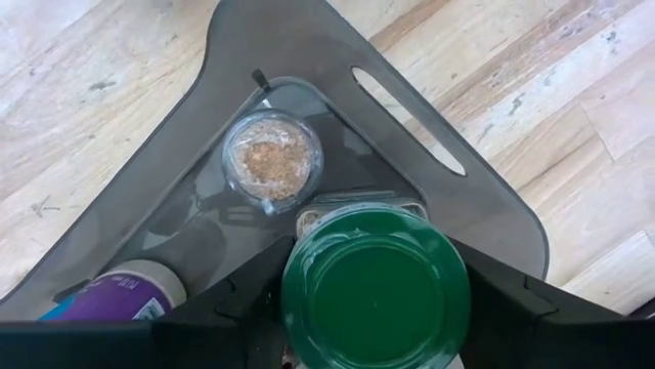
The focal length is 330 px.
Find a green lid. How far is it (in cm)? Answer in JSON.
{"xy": [374, 287], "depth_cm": 7.4}
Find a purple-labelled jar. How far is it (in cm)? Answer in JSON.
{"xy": [122, 297], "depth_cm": 13.7}
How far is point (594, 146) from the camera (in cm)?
19.0
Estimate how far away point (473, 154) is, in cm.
18.6
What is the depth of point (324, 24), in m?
0.172
